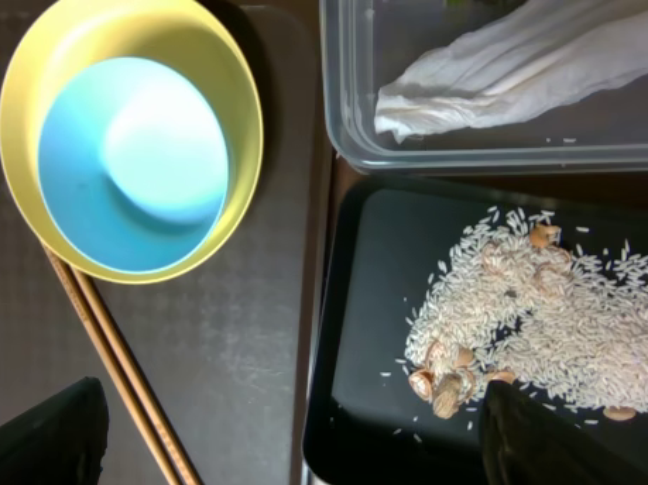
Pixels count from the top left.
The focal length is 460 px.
The light blue bowl has a width of 11.2 cm.
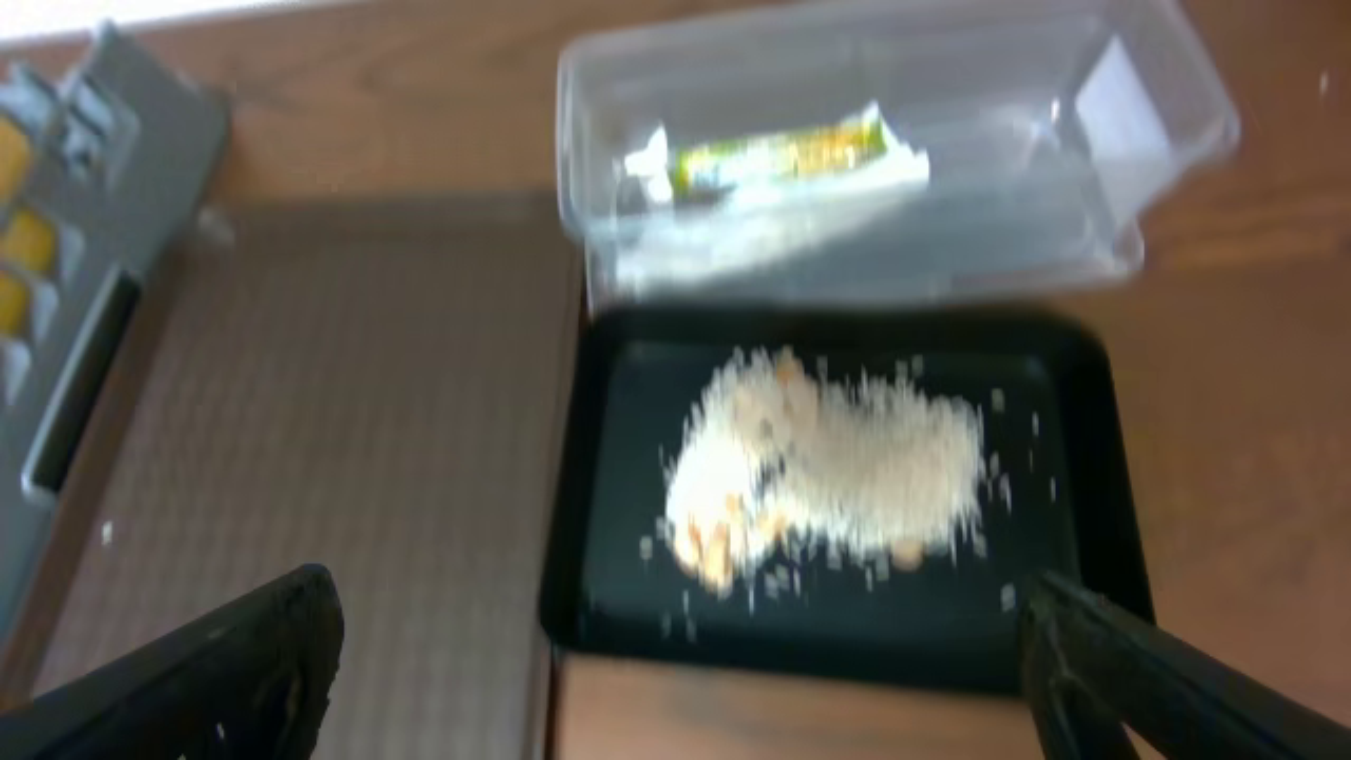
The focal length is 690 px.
The black tray has a width of 18.5 cm.
